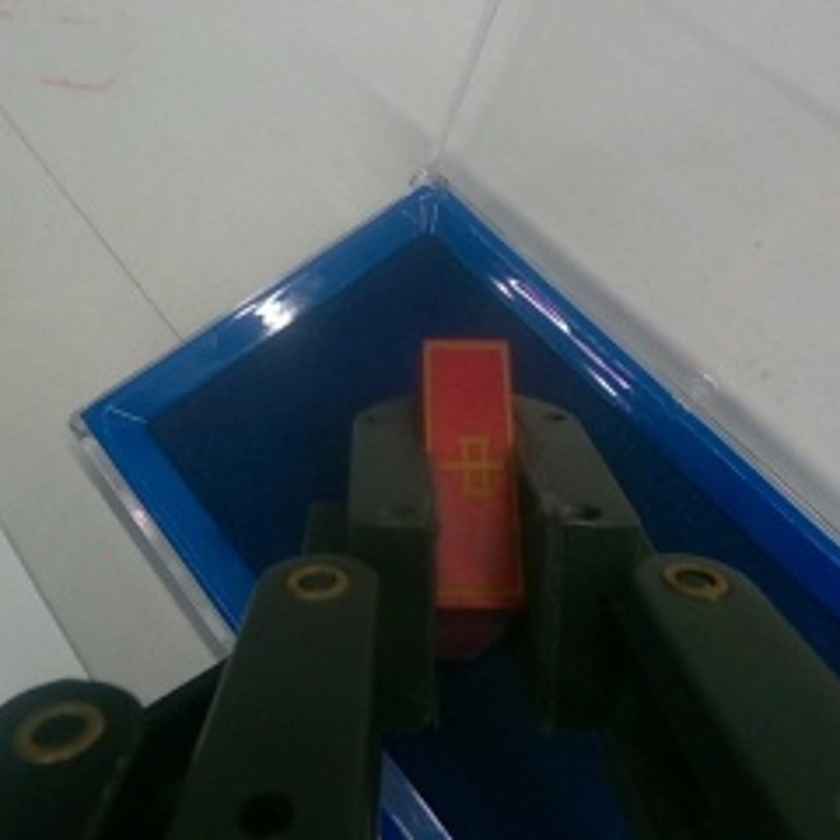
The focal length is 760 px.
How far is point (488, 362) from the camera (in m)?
0.097
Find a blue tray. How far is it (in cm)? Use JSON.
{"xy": [218, 435], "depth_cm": 13.2}
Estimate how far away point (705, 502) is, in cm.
12.5
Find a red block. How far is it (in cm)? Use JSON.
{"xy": [467, 365], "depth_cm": 9.6}
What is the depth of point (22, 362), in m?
0.157
